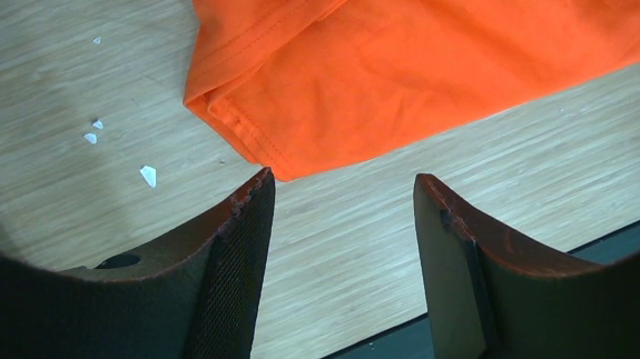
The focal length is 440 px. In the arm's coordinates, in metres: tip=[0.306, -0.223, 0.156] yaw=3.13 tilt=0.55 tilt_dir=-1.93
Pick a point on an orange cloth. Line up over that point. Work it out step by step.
Orange cloth: pixel (390, 0)
Going straight down, the gripper lands at: (304, 79)
Gap right in the picture ≈ 0.053 m
Gap up in the picture ≈ 0.047 m
Picture right, in the arm's axes = (cos(yaw), sin(yaw)) = (cos(3.13), sin(3.13)) = (-1.000, 0.012)
Picture up, in the arm's axes = (-sin(yaw), cos(yaw)) = (-0.012, -1.000)
Move = gap right × picture right + gap up × picture up = 0.053 × (-1.000, 0.012) + 0.047 × (-0.012, -1.000) = (-0.054, -0.046) m
Target = tip + move = (0.306, -0.223) + (-0.054, -0.046) = (0.252, -0.269) m
Length of the move = √((-0.054)² + (-0.046)²) = 0.071 m
Lined up before the move (within 0.02 m)? 0.071 ≥ 0.02, so no
